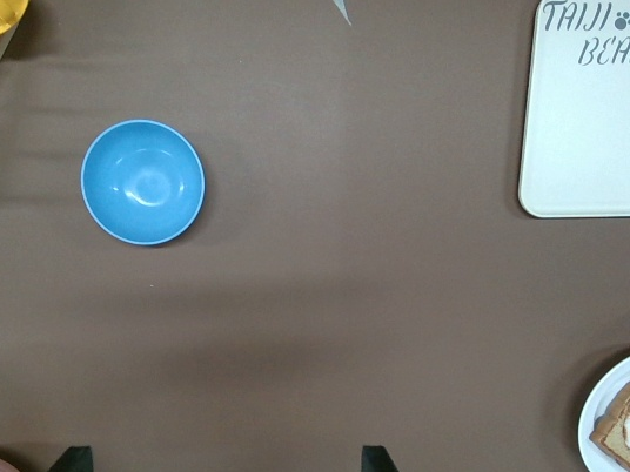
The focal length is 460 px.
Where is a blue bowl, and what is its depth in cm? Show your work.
Location: (142, 174)
Edge pixels: (142, 120), (142, 244)
Span in pixels = 244 - 120 = 124 px
True span ≈ 13.6 cm
Distance from the camera = focal length · true span / span in pixels = 460 · 13.6 / 124 = 50.5 cm
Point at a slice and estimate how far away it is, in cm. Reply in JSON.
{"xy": [610, 435], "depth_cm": 59.4}
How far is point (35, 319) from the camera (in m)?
0.574
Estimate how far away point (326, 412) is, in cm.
61.2
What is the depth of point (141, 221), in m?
0.537
